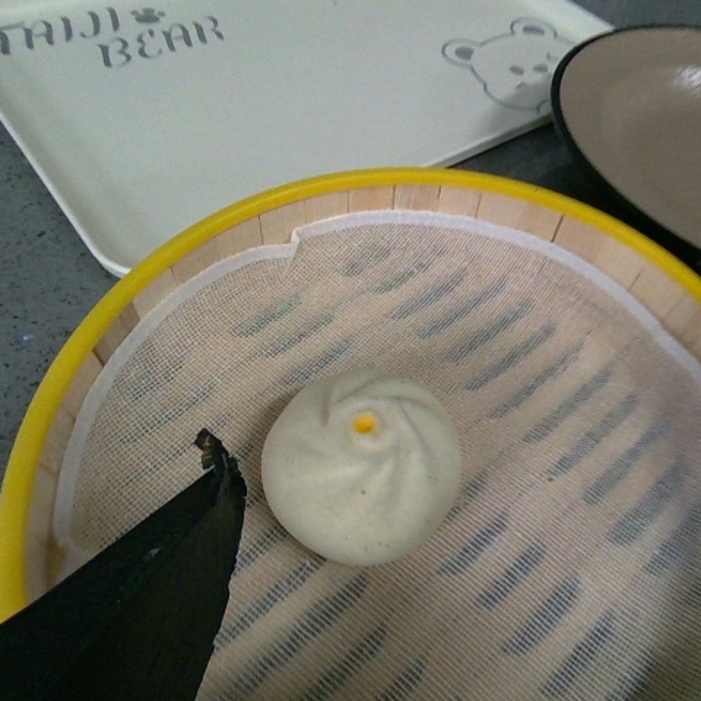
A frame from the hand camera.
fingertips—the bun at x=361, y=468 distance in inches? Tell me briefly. Around 2.2 inches, I'd say.
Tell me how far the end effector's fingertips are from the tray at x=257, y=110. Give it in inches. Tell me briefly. Around 12.0 inches to the tray at x=257, y=110.
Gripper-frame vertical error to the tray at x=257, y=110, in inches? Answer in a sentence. Move 1.0 inches up.
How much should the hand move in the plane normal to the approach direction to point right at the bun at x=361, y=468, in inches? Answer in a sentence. Go 1.0 inches left and 1.2 inches down.
